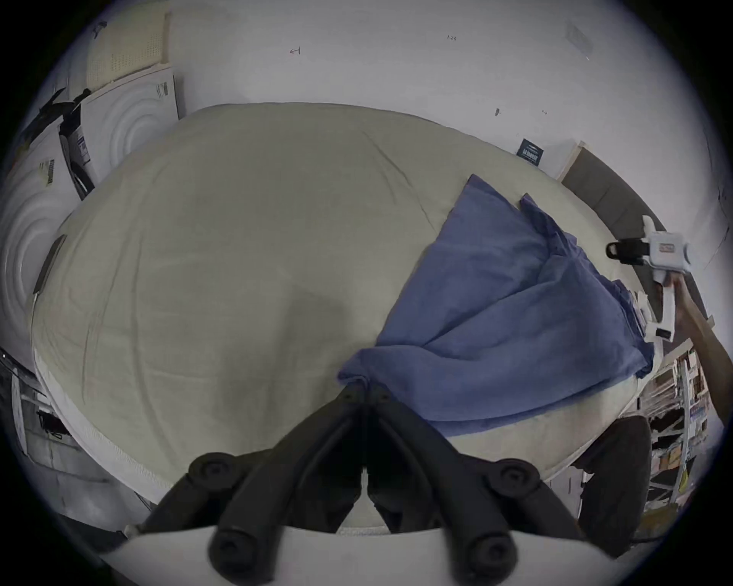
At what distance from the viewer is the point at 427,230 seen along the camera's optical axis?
239 mm

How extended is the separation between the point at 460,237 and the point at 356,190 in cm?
14.5

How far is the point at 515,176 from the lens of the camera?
0.502 meters

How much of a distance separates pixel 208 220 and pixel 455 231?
0.977 feet

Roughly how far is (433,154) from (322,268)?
16.25 inches

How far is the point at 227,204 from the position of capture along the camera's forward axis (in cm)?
21.6

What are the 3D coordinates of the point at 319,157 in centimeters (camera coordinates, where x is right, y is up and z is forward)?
(-7.7, 22.4, 30.6)

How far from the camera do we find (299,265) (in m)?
0.186

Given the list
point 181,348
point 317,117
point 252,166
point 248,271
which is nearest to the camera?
point 181,348

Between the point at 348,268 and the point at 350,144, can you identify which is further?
the point at 350,144

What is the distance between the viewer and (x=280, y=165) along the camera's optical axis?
0.278 meters

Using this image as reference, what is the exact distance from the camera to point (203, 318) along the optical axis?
14.5 centimetres

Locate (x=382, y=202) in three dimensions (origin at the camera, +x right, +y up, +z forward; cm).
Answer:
(2.0, 11.4, 25.5)

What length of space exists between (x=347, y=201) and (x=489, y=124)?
43.39 inches

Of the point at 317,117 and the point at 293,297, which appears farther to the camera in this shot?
the point at 317,117

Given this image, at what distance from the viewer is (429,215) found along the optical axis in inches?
10.12

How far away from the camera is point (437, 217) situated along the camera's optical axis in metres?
0.258

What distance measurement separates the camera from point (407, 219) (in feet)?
0.800

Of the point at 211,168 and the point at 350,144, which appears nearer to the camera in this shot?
the point at 211,168

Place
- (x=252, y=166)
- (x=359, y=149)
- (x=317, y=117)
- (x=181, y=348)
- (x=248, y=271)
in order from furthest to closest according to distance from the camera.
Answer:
1. (x=317, y=117)
2. (x=359, y=149)
3. (x=252, y=166)
4. (x=248, y=271)
5. (x=181, y=348)

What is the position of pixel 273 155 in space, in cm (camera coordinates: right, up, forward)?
(-15.7, 23.3, 29.6)

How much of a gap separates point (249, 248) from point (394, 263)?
141 millimetres

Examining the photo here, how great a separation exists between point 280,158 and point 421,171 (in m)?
0.239
